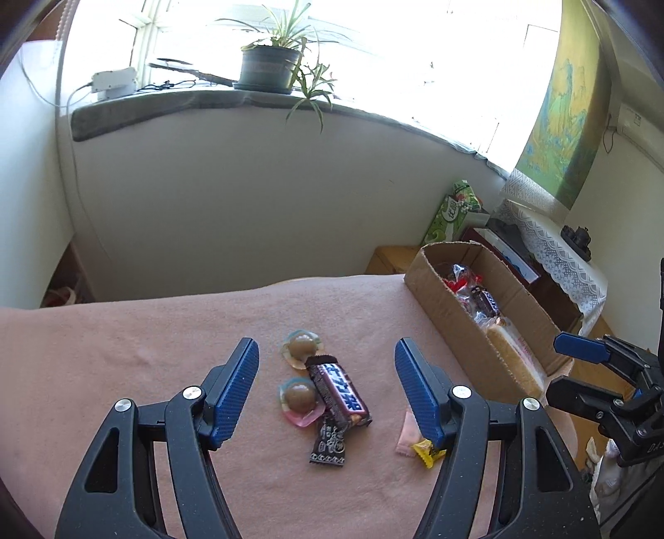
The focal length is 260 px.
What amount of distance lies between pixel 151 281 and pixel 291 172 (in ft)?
1.659

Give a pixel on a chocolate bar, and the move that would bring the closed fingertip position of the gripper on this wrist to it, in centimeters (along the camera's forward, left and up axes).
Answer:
(339, 392), offset (6.3, -1.0, -6.1)

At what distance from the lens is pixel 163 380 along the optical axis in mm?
175

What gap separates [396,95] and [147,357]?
1653 mm

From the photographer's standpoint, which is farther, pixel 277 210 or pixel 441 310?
pixel 277 210

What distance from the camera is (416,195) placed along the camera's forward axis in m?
0.793

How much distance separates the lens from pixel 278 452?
16.2cm

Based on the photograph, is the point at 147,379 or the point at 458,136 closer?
the point at 147,379

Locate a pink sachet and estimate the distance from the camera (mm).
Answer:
(407, 433), 189 mm

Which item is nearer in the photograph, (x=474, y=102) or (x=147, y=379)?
(x=147, y=379)

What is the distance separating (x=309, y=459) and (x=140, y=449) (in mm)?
148

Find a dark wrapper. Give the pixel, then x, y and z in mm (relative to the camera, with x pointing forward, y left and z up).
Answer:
(329, 441), at (171, -2, -132)

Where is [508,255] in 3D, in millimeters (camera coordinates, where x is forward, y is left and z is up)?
(811, -707, 76)

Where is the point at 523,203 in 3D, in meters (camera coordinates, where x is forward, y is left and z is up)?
(1.016, -1.042, 0.380)

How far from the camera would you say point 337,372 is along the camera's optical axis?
0.212 m

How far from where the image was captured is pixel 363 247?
872mm

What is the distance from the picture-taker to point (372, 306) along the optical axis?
30.5cm

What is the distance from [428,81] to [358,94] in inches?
20.78

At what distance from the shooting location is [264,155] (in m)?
0.531

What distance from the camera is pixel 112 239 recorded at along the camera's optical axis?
1.585 feet

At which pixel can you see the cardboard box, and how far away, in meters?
(464, 336), 0.251 meters
